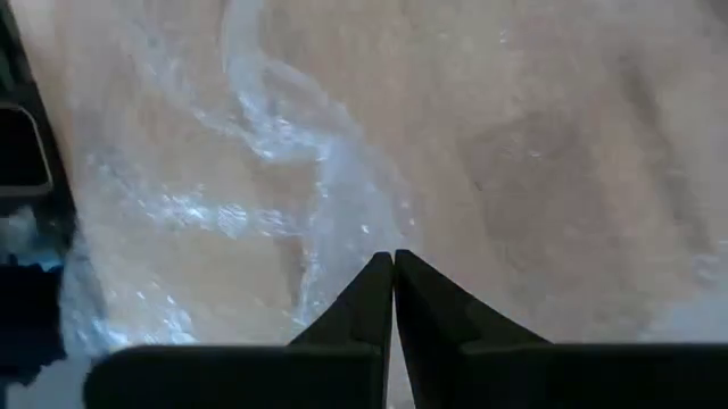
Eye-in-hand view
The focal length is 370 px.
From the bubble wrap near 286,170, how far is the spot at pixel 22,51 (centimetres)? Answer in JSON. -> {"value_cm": 15.1}
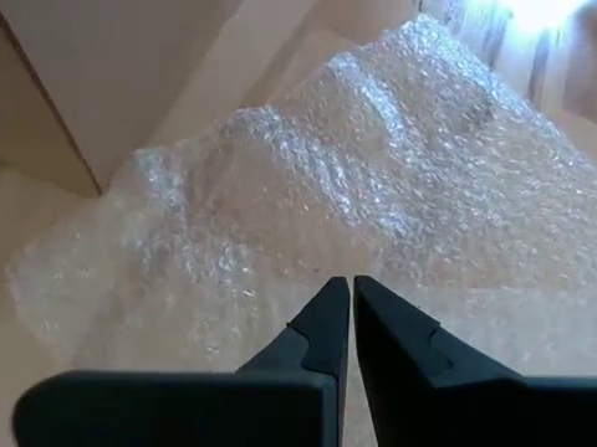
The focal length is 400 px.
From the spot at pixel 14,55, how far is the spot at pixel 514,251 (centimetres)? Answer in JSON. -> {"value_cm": 23.6}
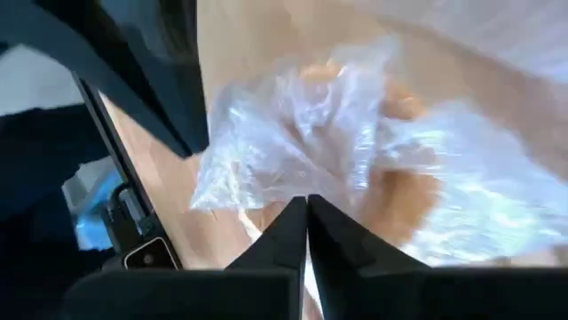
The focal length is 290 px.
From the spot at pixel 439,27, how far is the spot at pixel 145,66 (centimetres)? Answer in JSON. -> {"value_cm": 17.5}
